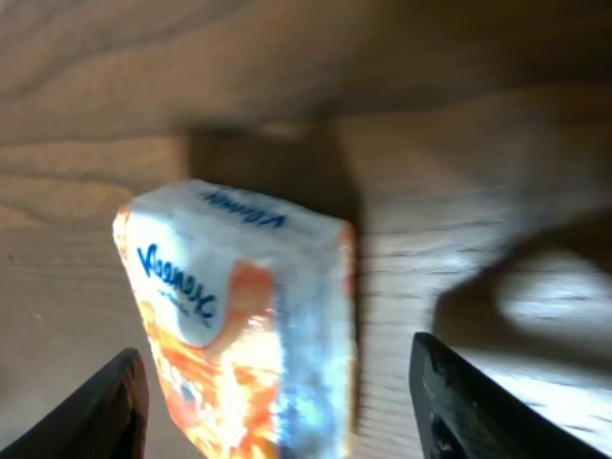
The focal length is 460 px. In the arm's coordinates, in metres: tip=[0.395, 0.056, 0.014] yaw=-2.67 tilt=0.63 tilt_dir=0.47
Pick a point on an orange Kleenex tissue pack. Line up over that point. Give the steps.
Orange Kleenex tissue pack: pixel (238, 261)
Going straight down, the gripper lands at: (264, 380)
Offset right in the image ≈ -0.006 m
Offset up in the image ≈ 0.026 m
Image right, in the arm's axes = (cos(yaw), sin(yaw)) = (cos(-2.67), sin(-2.67)) = (-0.891, -0.454)
Image up, in the arm's axes = (-sin(yaw), cos(yaw)) = (0.454, -0.891)
Move = offset right × image right + offset up × image up = -0.006 × (-0.891, -0.454) + 0.026 × (0.454, -0.891) = (0.017, -0.020) m
Target = tip + move = (0.395, 0.056) + (0.017, -0.020) = (0.412, 0.036) m
Length of the move = √(0.017² + (-0.020)²) = 0.026 m
Lined up to begin with (within 0.02 m)? 0.026 ≥ 0.02, so no
